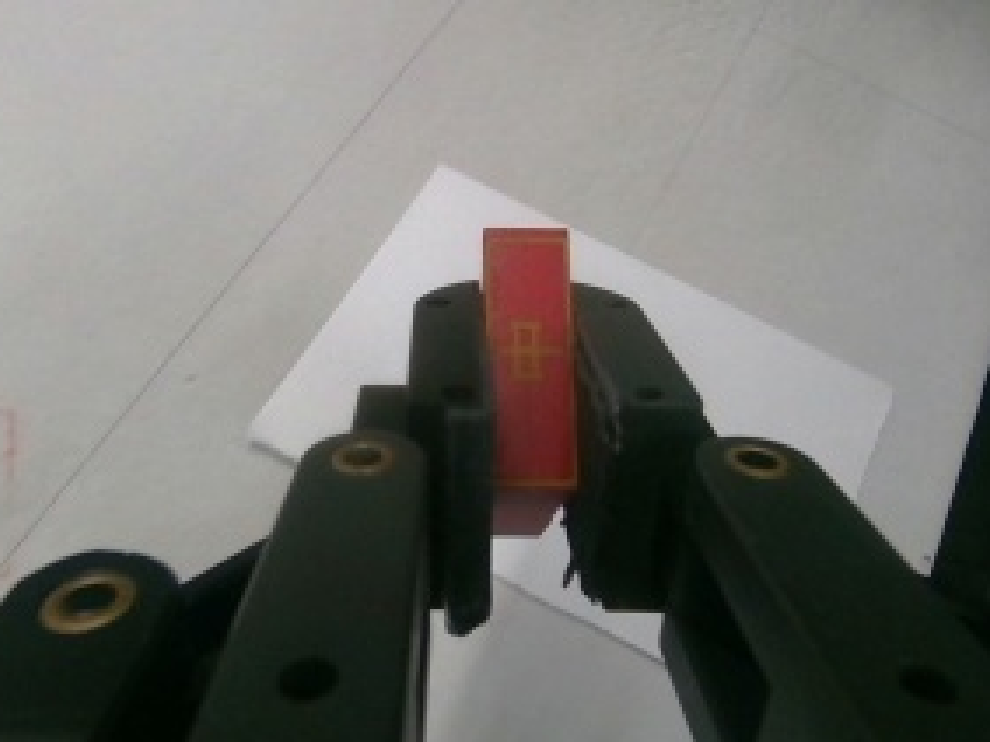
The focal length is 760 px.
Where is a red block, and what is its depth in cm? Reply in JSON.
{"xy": [529, 362], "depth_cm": 10.5}
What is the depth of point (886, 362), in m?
0.219
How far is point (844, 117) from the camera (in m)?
0.254
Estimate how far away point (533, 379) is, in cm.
10.4
